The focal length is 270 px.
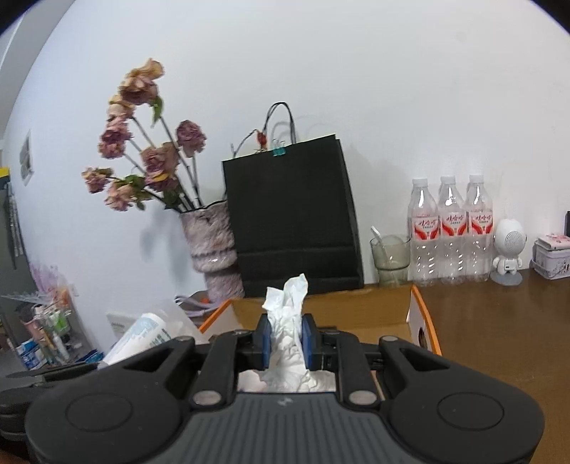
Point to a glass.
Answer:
(390, 256)

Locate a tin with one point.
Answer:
(552, 254)

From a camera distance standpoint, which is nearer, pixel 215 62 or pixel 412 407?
pixel 412 407

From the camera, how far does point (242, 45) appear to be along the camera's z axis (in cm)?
49.0

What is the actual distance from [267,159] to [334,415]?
493 mm

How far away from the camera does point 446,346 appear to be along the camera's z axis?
0.320m

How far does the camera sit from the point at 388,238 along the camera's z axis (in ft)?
1.792

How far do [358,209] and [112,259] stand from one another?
0.965 meters

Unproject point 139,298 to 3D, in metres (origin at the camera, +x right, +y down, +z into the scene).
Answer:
(-0.582, 0.165, 0.939)

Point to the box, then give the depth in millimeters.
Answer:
[417,313], 335 millimeters

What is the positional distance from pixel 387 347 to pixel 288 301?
0.059 metres

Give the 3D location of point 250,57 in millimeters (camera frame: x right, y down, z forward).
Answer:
(-82, -473, 497)

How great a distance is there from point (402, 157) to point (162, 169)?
1.562ft

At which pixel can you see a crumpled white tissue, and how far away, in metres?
(286, 321), 0.124 metres

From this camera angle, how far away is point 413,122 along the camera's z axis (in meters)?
0.444

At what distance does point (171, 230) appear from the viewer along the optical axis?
758 mm

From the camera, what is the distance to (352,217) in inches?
18.50

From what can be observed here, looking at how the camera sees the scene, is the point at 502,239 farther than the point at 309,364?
Yes

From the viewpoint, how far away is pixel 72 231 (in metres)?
1.013

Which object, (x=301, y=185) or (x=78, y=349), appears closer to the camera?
(x=301, y=185)

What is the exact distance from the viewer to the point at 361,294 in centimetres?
40.2
